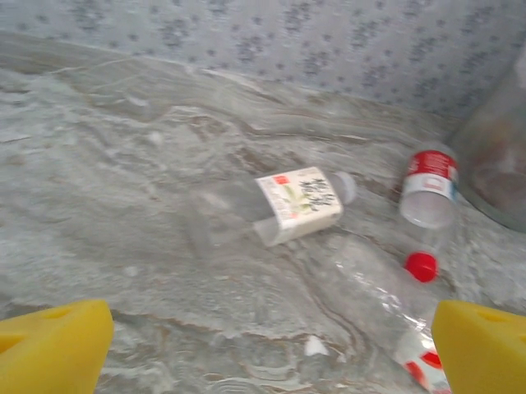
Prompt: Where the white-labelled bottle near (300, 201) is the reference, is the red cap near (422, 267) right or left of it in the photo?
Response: right

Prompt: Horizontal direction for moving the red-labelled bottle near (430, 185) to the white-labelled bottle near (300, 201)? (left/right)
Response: left

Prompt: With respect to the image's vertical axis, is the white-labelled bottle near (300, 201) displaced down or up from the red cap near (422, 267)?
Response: up

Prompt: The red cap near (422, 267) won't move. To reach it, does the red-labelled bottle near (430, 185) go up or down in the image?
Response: down

